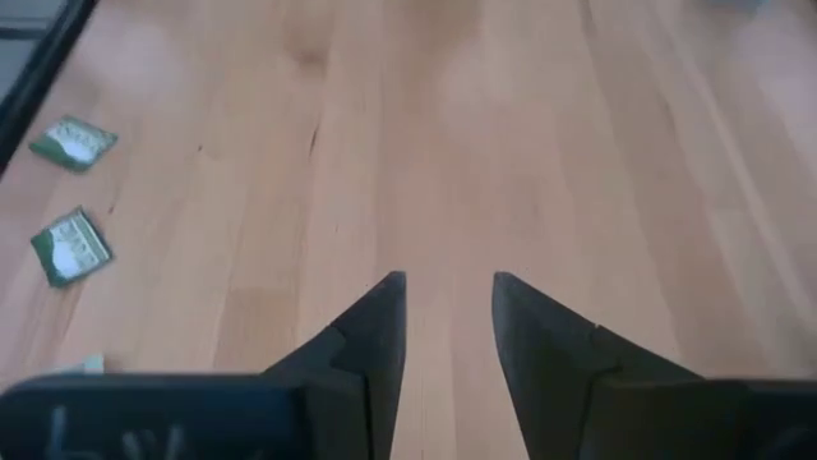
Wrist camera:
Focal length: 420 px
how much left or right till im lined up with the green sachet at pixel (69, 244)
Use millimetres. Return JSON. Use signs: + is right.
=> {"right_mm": -239}
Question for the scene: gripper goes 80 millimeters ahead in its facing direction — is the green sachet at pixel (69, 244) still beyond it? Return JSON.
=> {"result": true}
